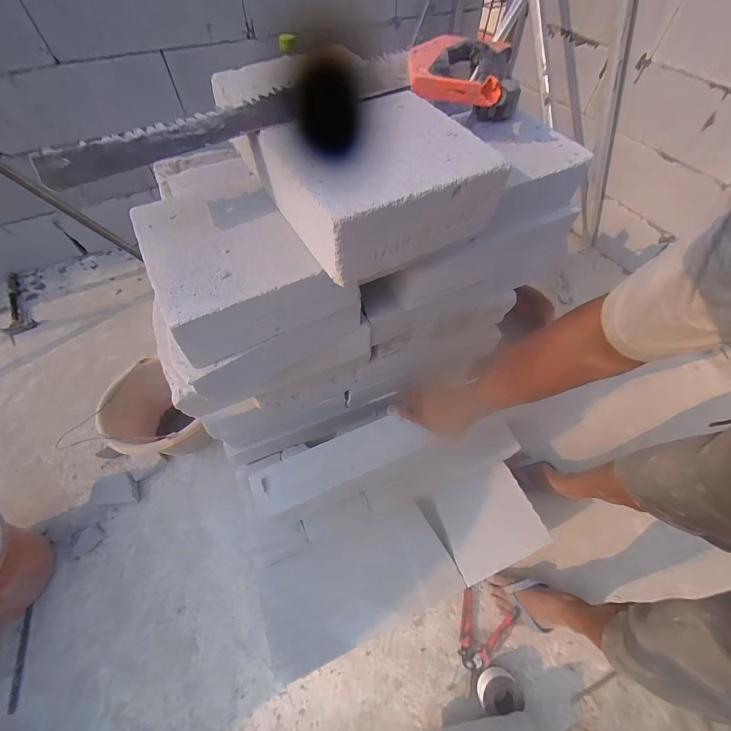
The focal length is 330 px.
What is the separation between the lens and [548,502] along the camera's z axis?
3.032 ft

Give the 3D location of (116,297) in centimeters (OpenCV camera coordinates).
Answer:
(-103.8, -28.2, 138.1)

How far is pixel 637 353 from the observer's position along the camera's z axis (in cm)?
29.2

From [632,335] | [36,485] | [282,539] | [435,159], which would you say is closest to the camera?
[632,335]

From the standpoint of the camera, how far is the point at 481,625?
804 millimetres

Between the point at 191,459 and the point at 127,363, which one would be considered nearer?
the point at 191,459

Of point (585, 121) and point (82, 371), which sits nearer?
point (82, 371)

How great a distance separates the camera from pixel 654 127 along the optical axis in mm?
1187

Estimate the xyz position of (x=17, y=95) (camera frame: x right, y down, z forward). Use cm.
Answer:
(-113.2, -87.9, 107.7)

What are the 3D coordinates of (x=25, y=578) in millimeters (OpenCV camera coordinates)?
(-786, 492, 765)

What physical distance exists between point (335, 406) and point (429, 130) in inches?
20.38

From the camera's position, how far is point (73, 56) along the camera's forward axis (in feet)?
3.554

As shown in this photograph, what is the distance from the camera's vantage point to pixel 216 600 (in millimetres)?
801

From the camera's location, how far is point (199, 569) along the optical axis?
82.8 centimetres

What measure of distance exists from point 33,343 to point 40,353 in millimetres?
55

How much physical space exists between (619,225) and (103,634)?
7.161 feet

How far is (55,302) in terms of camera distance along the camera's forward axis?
1352 millimetres

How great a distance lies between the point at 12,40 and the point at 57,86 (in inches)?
5.67

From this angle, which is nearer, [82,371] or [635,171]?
[82,371]

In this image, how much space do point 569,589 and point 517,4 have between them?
2.114m

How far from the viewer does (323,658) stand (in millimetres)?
637

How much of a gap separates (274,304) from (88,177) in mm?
191

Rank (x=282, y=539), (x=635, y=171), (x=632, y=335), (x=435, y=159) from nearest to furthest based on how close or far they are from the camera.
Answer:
1. (x=632, y=335)
2. (x=435, y=159)
3. (x=282, y=539)
4. (x=635, y=171)
